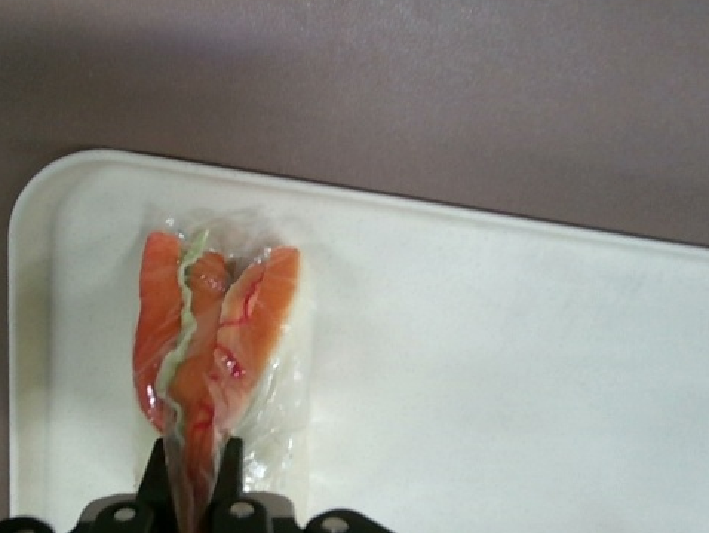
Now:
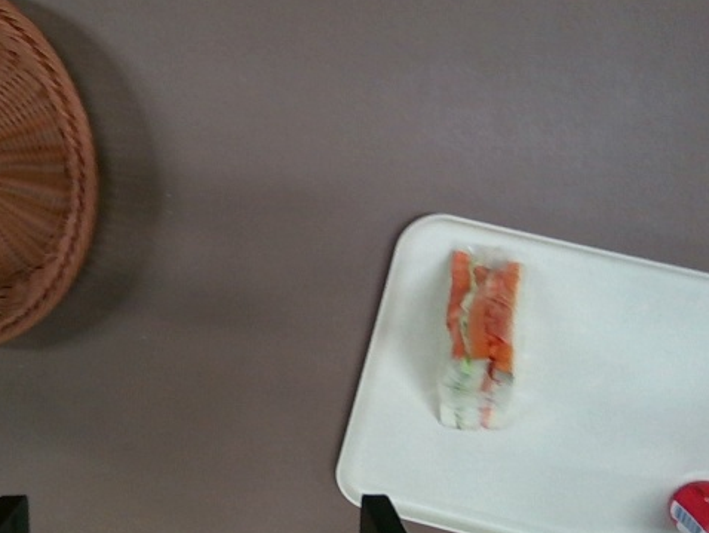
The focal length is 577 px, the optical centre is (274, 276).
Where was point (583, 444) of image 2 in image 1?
out of view
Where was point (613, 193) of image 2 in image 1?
[482, 78]
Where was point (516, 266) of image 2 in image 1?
[292, 253]
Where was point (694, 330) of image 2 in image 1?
[630, 343]
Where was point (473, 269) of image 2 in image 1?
[191, 272]
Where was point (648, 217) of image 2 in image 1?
[555, 128]
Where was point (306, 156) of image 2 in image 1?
out of view
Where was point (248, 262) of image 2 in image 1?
out of view
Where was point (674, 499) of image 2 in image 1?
out of view
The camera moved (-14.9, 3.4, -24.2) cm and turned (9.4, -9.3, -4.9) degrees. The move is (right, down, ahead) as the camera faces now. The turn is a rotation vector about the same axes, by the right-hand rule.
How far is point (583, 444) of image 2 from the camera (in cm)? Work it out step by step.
Match in image 1: out of view, so can't triangulate
Depth: about 47.0 cm
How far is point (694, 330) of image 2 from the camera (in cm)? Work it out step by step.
Match in image 1: (630, 343)
Lens distortion: small
Without the rotation = (630, 343) rotated by (-9.4, 9.3, 4.9) degrees = (781, 498)
Parallax in y = 498 - 330 = 168 px
Pixels from centre = 498 - 276 = 222 px
Depth = (focal length * move down - pixels from centre * move ahead) / parallax = (577 * 3.4 - 222 * (-24.2)) / 168 = (1961.8 - (-5372.4)) / 168 = 7334.2 / 168 = 43.7 cm
